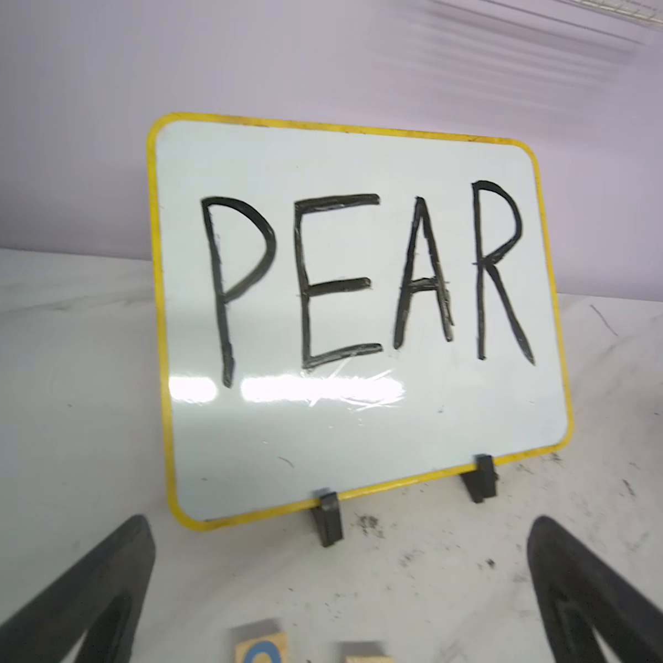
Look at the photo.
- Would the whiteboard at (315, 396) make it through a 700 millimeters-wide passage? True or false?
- true
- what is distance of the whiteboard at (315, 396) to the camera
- about 11.1 inches
